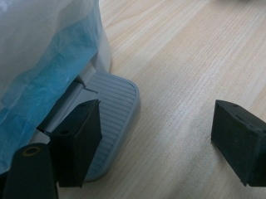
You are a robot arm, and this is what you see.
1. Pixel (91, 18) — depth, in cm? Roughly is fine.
10 centimetres.
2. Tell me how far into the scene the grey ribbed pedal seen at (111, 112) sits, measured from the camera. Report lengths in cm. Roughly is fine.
12 centimetres.
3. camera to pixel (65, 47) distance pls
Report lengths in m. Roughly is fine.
0.10 metres.
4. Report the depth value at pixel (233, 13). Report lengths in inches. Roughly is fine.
6 inches.
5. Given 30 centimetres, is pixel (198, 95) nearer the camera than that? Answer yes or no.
Yes.
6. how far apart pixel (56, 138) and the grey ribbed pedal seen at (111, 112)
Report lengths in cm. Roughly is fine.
6 centimetres.
